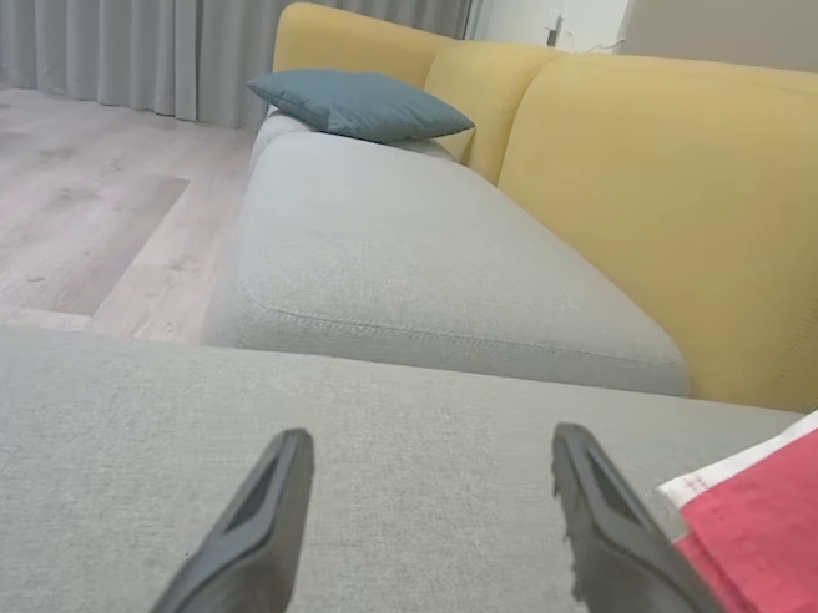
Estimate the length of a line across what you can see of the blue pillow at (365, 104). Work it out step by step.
Physical size ≈ 65.3 cm
Edges: (249, 81), (472, 127)
Size in pixels = √((472 − 249)² + (127 − 81)²) = 228 px
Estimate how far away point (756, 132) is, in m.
0.746
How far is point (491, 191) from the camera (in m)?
1.308
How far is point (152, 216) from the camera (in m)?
1.765
